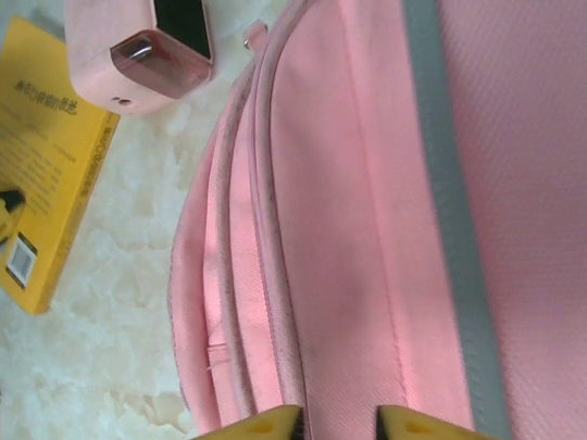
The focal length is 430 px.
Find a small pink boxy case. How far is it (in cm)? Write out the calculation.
Pixel: (138, 53)
Endpoints: (69, 57), (211, 57)
Size in pixels = 211 - 69 = 142 px
Physical size ≈ 8.7 cm
Depth = focal length * physical size / size in pixels = 430 * 8.7 / 142 = 26.3 cm
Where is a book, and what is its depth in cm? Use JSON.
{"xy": [49, 135], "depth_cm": 33.5}
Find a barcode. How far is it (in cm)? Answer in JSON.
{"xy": [23, 258], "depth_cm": 35.4}
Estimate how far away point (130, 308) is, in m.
0.319
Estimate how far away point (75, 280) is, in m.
0.346
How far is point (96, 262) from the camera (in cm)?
33.5
